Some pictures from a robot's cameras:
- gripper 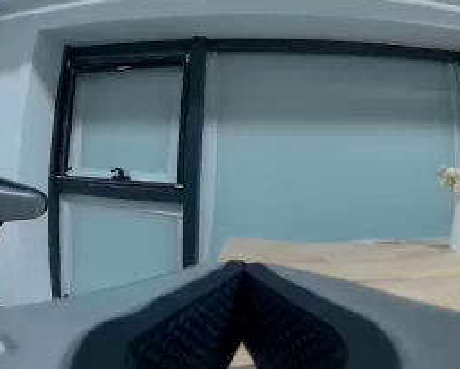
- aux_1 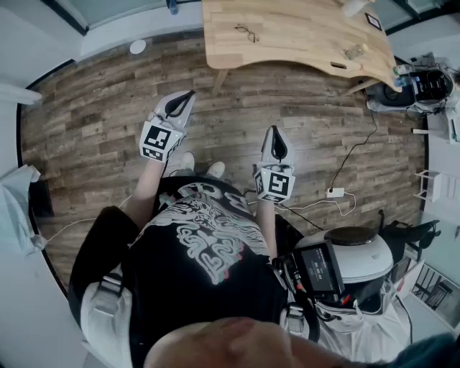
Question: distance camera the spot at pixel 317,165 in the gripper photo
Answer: 1.53m.

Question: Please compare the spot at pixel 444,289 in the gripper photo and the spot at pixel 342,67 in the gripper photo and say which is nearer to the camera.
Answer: The spot at pixel 444,289 in the gripper photo.

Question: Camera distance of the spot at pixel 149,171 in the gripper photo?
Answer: 1.63m.

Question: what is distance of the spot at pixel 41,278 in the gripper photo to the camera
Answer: 1.55m.

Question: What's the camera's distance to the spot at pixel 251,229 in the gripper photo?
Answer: 1.60m.

